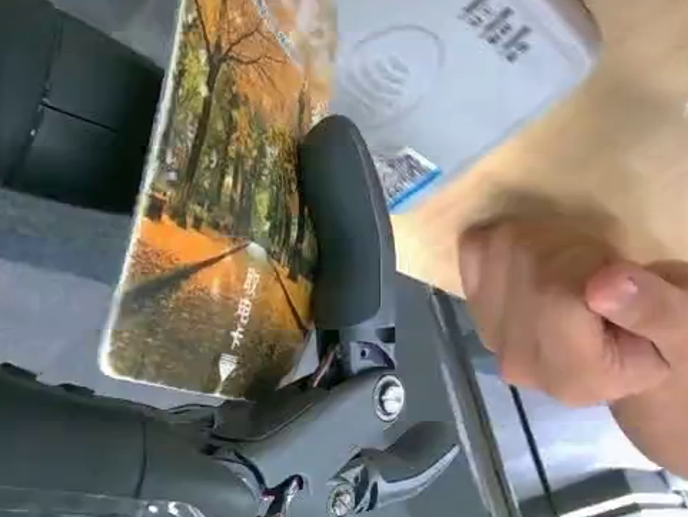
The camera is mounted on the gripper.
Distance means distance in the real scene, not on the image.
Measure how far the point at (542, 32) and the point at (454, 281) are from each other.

That's roughly 6.5 in.

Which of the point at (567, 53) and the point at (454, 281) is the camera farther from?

The point at (454, 281) is farther.

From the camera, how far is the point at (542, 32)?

The depth is 6.0 in.

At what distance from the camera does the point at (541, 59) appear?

6.3 in.

